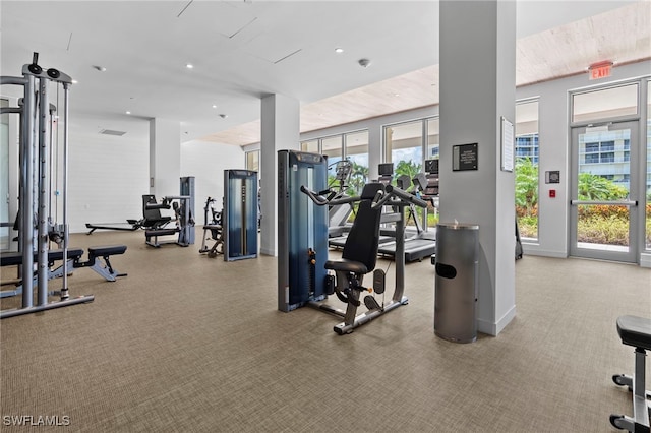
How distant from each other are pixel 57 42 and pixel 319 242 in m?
4.61

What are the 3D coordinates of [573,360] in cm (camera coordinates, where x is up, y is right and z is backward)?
(-102, 176, -232)

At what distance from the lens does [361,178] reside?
970cm

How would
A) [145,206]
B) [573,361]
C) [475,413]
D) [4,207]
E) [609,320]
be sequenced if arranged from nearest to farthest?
[475,413] → [573,361] → [609,320] → [4,207] → [145,206]

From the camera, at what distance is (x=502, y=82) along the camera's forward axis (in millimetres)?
2781

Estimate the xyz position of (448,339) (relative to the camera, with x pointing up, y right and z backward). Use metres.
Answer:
(-1.00, 0.99, -2.64)

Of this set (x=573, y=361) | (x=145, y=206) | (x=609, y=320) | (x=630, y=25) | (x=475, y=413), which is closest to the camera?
(x=475, y=413)

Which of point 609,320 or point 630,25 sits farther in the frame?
point 630,25

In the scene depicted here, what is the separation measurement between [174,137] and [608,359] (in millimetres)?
9878

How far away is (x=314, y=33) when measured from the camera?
4301 millimetres

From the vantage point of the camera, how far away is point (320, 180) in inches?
147

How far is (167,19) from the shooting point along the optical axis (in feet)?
13.0

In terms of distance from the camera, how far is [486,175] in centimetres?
272

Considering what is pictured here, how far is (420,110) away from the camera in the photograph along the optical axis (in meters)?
8.20

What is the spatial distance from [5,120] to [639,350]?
885cm

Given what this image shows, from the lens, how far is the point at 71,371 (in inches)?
85.4

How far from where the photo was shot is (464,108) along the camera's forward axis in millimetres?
2857

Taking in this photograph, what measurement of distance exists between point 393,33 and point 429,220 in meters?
5.11

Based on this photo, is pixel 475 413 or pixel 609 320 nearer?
pixel 475 413

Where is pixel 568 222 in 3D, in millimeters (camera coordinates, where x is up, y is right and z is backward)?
(-105, 4533, -6117)

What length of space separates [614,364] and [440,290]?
121 cm

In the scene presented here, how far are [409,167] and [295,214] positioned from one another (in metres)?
6.07

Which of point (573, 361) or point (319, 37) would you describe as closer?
point (573, 361)
